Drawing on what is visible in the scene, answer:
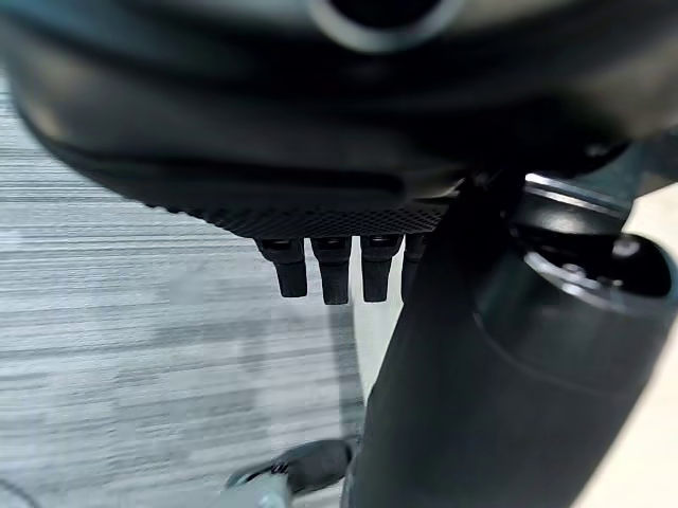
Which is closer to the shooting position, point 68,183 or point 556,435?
point 556,435

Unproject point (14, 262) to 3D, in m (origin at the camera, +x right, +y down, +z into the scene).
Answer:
(-0.598, -0.006, 0.557)

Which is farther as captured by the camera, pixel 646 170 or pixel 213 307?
pixel 213 307

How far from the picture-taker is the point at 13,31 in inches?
1.68

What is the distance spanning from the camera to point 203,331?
59.1 centimetres

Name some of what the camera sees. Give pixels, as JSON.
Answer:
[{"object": "striped grey carpet", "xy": [158, 350]}]

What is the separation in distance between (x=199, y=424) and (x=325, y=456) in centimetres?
22.8

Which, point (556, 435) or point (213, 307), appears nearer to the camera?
point (556, 435)

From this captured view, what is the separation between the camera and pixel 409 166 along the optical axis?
61mm

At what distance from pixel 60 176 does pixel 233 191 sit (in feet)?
2.477

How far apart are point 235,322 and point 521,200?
0.613 m

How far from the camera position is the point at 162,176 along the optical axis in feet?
0.200

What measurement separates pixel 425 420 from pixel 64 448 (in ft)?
2.322

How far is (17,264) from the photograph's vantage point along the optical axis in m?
0.558

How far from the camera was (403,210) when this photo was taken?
0.079 meters

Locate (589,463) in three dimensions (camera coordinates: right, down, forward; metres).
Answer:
(0.048, 0.040, 0.065)

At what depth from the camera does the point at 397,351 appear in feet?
0.273

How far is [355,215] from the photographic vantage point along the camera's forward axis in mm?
81
